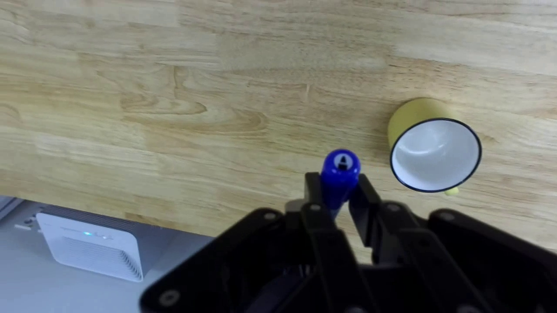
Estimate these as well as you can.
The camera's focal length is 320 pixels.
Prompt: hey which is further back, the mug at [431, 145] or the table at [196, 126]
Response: The table.

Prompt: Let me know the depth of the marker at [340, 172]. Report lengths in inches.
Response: Roughly 5.8 inches.

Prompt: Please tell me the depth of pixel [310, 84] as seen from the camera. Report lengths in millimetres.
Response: Roughly 434 millimetres.

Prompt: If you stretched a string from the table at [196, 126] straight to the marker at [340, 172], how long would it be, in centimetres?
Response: Roughly 39.1 centimetres.

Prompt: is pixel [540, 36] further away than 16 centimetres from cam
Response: Yep.

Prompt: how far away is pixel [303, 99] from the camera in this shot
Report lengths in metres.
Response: Roughly 0.447 metres.

